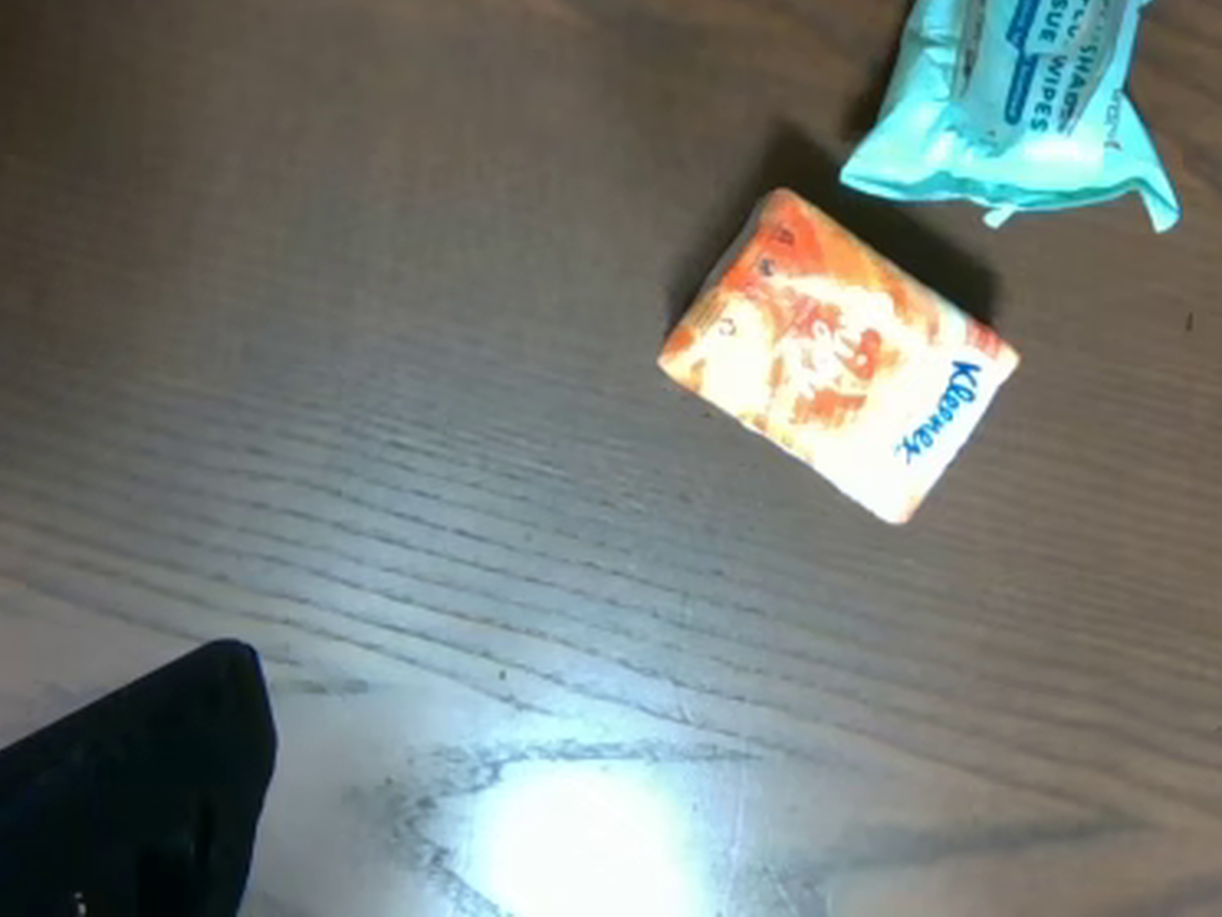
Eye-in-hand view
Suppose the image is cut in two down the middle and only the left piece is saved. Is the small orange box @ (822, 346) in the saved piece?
no
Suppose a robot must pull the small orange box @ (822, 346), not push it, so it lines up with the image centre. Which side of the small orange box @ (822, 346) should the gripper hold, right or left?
left
